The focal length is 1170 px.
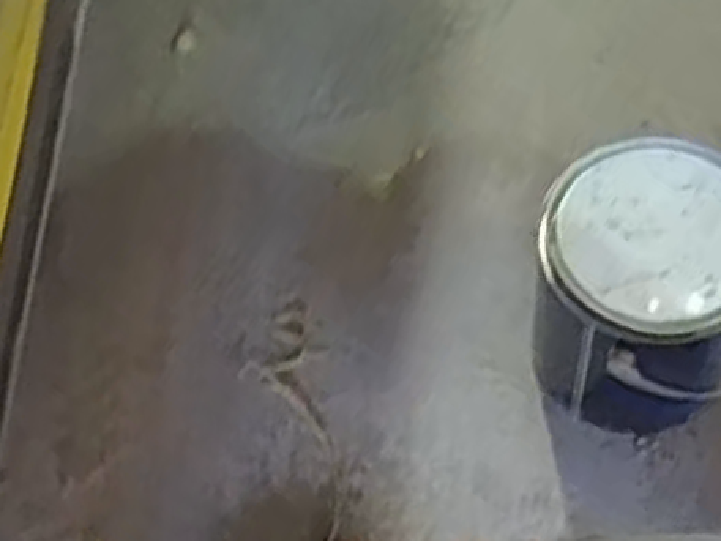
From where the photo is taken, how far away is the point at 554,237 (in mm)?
735

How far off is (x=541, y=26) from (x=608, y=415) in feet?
1.22

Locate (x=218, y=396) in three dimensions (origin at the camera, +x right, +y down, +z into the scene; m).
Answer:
(-0.104, 0.095, 0.873)

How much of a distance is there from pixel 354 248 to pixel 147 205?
0.581ft

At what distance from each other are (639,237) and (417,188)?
9.68 inches

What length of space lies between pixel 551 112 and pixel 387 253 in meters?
0.19

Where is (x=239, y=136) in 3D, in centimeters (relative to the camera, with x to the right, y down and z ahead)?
(-9.8, -10.7, 98.7)

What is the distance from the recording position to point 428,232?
922 millimetres

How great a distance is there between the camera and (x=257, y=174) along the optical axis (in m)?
0.97

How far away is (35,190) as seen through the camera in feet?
1.84

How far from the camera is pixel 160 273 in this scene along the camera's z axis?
93.6 cm

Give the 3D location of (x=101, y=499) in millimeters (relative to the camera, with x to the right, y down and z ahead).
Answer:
(-183, 164, 835)

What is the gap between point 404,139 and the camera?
3.163ft

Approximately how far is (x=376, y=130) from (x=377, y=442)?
27.1 cm

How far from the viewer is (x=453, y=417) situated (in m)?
0.84

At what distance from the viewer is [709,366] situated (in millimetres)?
763

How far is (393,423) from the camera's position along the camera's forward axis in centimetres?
84.4

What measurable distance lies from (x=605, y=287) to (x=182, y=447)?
0.34m
